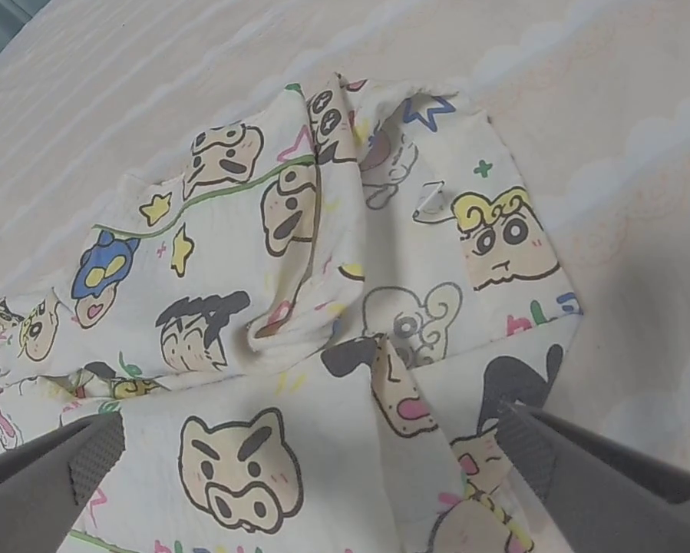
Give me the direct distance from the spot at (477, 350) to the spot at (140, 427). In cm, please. 12.9cm
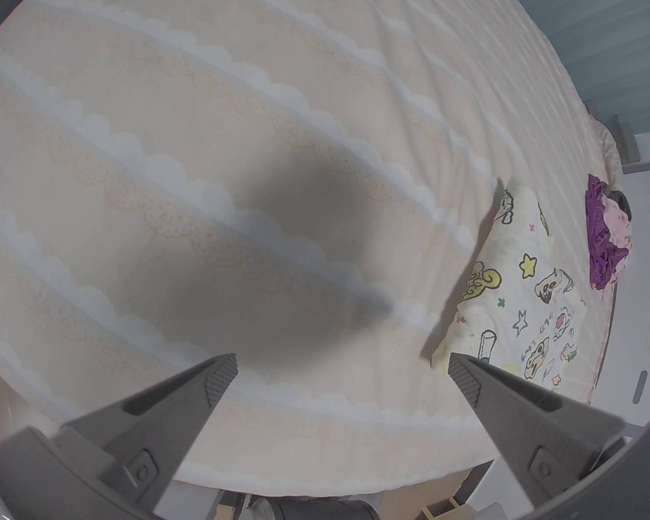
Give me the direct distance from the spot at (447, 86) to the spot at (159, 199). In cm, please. 24.8cm
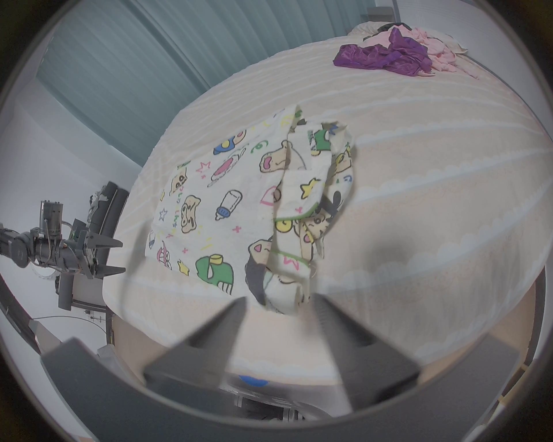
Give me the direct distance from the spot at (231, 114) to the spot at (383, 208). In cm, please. 43.1cm
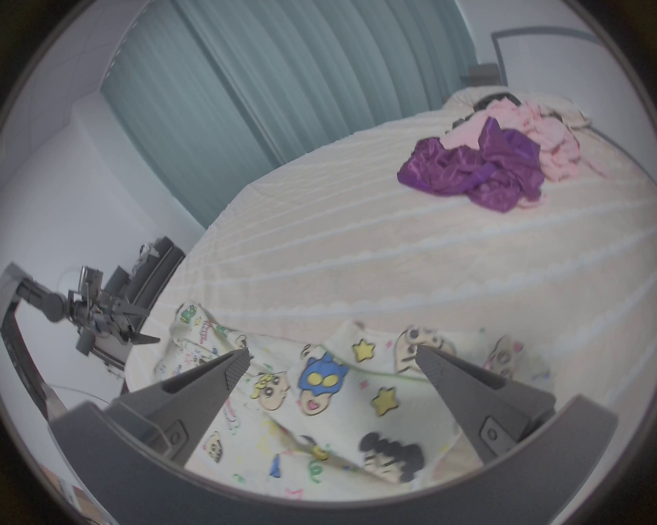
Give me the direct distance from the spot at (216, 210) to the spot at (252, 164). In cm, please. 83.5cm
